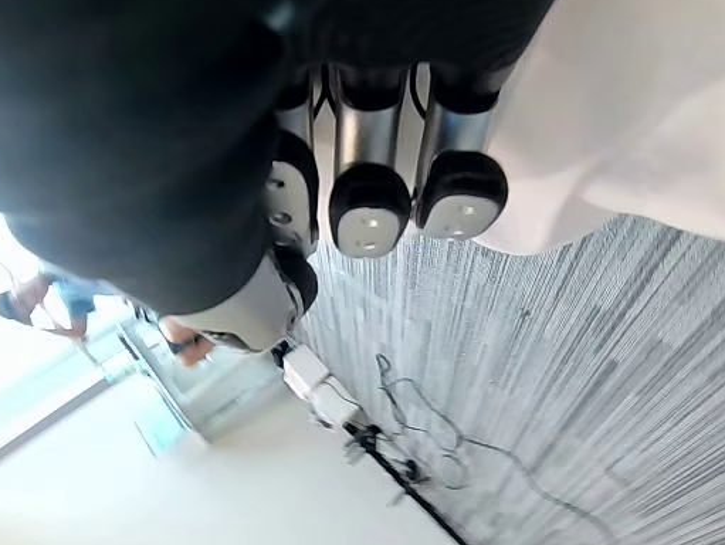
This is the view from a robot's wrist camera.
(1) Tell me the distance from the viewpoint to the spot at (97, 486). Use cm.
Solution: roughly 197.8 cm
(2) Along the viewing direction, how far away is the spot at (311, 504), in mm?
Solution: roughly 2042 mm
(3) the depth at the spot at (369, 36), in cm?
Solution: roughly 6.6 cm
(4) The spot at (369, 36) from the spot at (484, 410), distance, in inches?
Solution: roughly 50.9 in
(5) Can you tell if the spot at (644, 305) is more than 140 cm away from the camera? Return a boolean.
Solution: false
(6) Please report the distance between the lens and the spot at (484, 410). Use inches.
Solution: roughly 48.6 in
